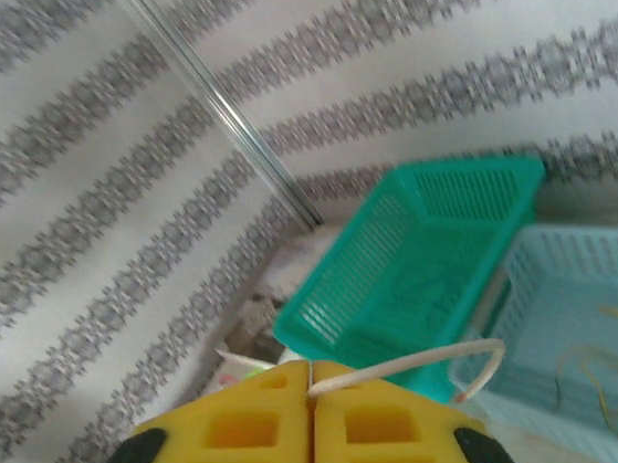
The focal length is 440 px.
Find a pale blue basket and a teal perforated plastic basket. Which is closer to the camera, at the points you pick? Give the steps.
Pale blue basket: at (566, 272), depth ≈ 50.5 cm
Teal perforated plastic basket: at (394, 291), depth ≈ 66.5 cm
Depths: 50.5 < 66.5
Answer: pale blue basket
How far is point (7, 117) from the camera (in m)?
0.637
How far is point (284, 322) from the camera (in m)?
0.606
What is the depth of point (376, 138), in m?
0.720
